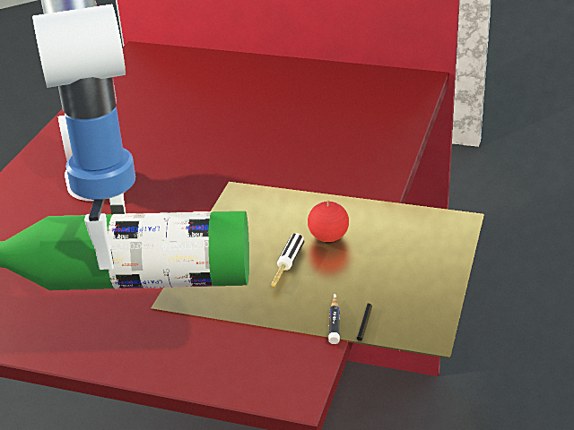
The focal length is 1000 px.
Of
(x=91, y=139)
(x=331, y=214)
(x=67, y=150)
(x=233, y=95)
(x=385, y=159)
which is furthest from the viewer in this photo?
(x=233, y=95)

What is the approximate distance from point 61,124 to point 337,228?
47.5 centimetres

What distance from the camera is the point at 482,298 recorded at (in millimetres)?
2662

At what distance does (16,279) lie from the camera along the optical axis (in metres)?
1.489

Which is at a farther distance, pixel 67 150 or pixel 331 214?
pixel 67 150

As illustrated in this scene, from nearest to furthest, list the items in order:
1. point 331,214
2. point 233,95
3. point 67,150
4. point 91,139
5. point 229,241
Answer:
point 91,139 → point 229,241 → point 331,214 → point 67,150 → point 233,95

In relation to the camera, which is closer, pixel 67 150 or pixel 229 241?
pixel 229 241

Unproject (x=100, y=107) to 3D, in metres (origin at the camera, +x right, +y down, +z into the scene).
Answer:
(-0.195, -0.112, 1.045)

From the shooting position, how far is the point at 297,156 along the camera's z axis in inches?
68.14

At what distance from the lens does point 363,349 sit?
2458 mm

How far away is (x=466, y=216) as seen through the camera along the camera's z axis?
1556 millimetres

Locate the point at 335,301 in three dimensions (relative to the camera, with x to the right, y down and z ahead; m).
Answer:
(0.068, 0.121, 1.389)

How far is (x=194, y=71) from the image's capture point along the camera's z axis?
2013 millimetres

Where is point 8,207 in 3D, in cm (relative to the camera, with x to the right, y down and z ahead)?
(-45.7, -1.3, 164.5)

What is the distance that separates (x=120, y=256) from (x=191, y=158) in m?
0.625

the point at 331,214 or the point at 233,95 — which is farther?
the point at 233,95

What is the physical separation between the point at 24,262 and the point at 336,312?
1.426 ft

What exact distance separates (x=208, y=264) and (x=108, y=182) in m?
0.148

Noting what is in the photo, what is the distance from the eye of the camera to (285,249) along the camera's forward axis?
1.473 m

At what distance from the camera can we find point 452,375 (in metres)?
2.433

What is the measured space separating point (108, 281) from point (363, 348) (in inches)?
54.58

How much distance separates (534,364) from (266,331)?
1.277 m

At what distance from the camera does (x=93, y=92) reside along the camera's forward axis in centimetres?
103.3
